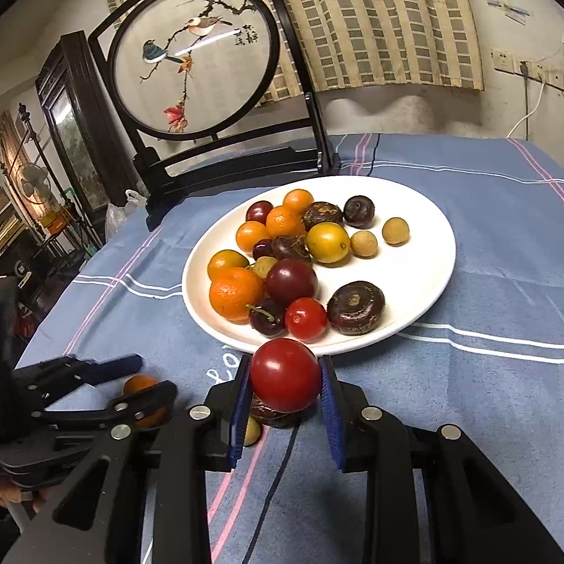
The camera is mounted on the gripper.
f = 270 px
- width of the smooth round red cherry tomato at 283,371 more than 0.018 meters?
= yes
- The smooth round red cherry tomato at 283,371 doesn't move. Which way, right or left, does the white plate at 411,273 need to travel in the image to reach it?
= left
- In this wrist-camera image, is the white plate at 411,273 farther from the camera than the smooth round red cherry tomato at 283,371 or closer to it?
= farther
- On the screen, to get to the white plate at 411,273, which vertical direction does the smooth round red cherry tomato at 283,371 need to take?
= up
